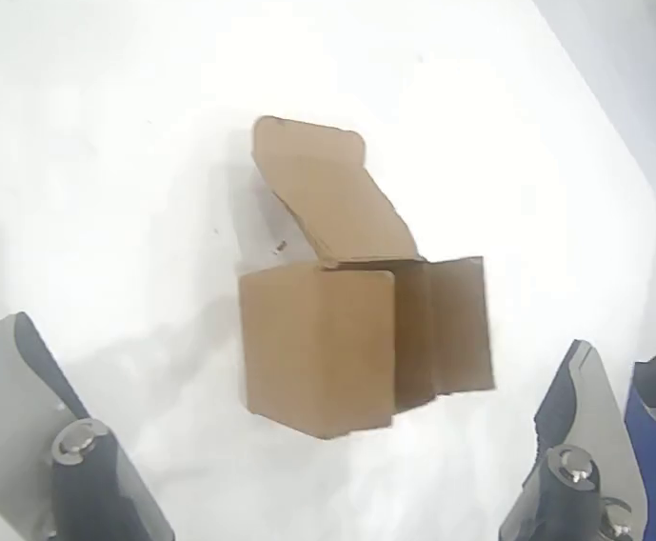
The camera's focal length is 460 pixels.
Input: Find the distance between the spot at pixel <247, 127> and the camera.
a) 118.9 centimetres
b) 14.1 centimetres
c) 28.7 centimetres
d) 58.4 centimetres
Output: c)
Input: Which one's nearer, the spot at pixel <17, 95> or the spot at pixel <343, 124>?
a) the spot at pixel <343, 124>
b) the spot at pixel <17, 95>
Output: b)
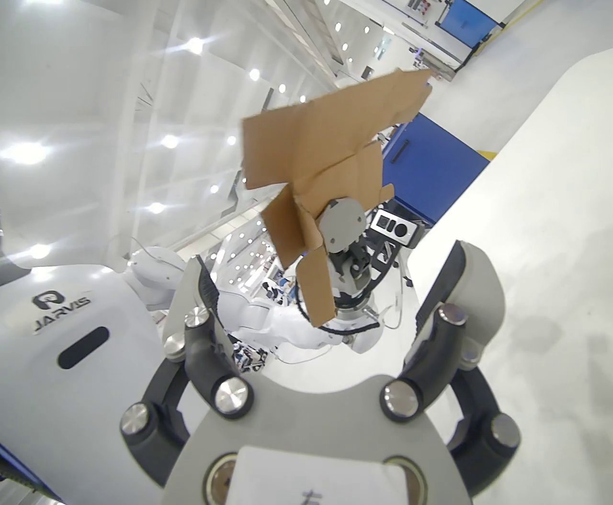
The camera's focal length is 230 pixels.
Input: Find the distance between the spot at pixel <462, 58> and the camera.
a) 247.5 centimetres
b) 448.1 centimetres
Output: b)
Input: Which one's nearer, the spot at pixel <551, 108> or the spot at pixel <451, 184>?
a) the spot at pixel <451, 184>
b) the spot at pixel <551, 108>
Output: b)
